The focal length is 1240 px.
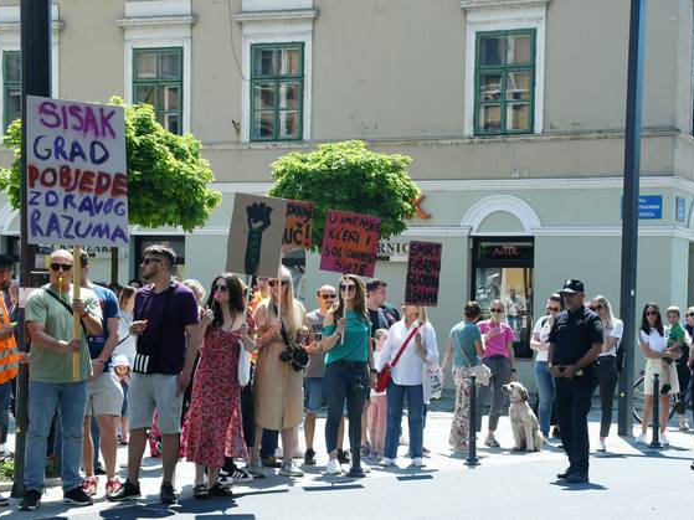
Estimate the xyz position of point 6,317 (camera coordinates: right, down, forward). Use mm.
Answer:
(-2701, 453, 9890)

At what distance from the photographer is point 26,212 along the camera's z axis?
9725 mm

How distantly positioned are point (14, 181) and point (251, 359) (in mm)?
8320

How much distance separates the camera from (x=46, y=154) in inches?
385

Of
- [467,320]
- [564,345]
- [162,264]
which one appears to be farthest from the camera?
[467,320]

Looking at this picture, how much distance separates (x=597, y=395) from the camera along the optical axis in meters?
21.9

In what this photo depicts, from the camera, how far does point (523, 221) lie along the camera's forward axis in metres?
23.1

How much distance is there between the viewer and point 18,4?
26.3 m

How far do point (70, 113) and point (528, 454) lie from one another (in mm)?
7036

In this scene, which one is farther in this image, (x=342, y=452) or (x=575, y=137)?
(x=575, y=137)

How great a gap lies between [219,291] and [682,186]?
14103mm

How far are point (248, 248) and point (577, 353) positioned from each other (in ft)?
11.0

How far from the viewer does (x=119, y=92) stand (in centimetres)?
2582

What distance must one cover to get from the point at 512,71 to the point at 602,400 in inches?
376

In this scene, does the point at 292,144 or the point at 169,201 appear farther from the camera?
the point at 292,144

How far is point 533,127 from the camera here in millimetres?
23116

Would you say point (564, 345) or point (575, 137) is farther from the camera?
point (575, 137)

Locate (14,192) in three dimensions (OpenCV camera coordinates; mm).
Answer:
(-5175, -1043, 19372)

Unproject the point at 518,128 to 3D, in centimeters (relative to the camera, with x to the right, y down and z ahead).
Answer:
(321, -247, 2332)

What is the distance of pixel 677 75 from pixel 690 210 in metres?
2.62

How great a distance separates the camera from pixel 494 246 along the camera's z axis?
2360 cm

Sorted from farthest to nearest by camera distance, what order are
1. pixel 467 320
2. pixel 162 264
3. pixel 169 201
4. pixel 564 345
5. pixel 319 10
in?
pixel 319 10 → pixel 169 201 → pixel 467 320 → pixel 564 345 → pixel 162 264

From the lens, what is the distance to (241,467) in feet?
39.7
